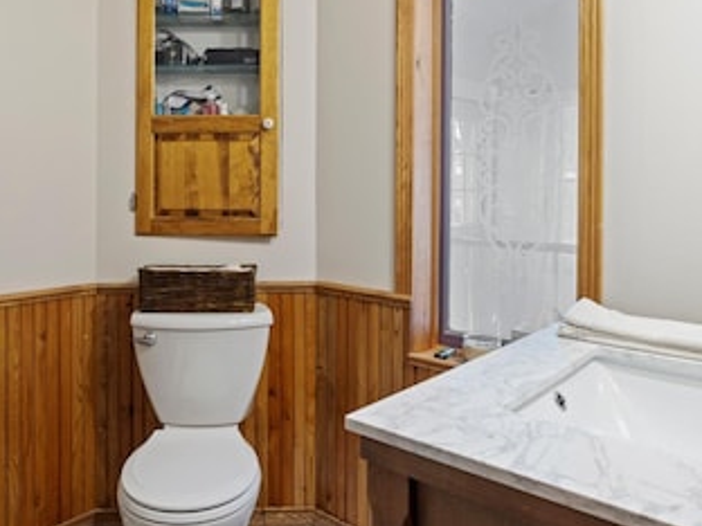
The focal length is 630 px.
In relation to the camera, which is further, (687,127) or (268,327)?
(268,327)

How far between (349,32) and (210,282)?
0.96m

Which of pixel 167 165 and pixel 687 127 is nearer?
pixel 687 127

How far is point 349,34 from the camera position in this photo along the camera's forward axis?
6.88 ft

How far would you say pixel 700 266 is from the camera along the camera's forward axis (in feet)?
5.05

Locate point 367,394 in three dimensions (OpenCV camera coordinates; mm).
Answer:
(39, 424, 2169)

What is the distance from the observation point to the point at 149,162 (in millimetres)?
2143

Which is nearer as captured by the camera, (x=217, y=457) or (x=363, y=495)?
(x=217, y=457)

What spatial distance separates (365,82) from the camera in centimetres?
208

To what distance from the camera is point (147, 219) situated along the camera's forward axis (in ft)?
7.10

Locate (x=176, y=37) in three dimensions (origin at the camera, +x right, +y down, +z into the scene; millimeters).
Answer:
(-647, -834, 2201)

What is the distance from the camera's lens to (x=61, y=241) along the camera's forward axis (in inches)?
82.1

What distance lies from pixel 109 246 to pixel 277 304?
2.11 feet

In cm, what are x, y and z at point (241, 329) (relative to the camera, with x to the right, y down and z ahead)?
(-35, 20, 197)

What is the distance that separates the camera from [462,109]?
207 cm

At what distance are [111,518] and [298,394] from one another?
791 millimetres

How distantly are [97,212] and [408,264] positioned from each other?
3.64ft

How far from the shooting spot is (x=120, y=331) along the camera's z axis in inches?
87.0

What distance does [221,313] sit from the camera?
2.01 m

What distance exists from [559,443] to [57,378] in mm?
1744

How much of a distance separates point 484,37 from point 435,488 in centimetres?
153
